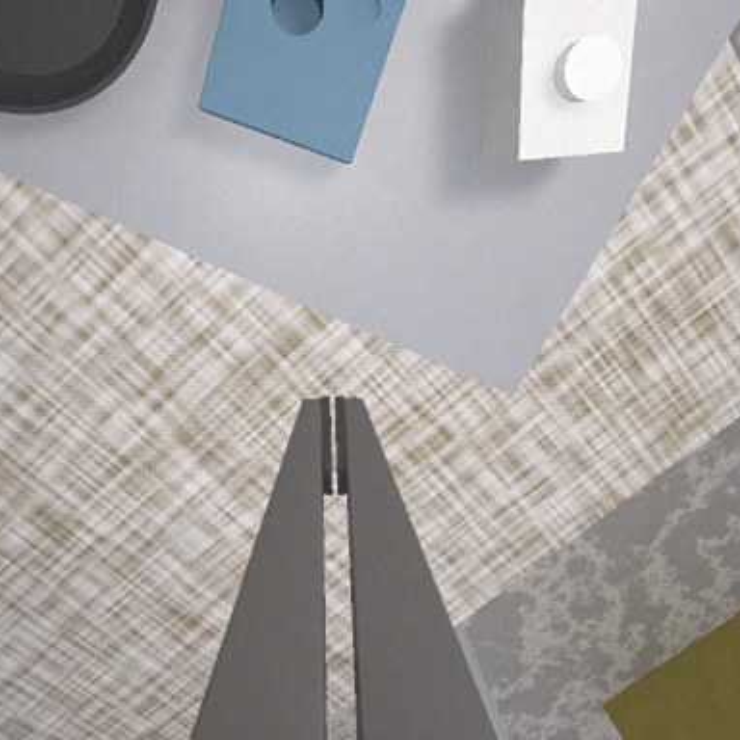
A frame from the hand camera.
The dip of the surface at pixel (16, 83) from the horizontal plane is 40 degrees.
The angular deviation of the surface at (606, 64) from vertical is 90 degrees.
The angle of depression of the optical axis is 68 degrees.
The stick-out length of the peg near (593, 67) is 10 mm.
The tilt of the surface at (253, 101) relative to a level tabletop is 0 degrees.
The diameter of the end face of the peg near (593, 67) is 22 mm.
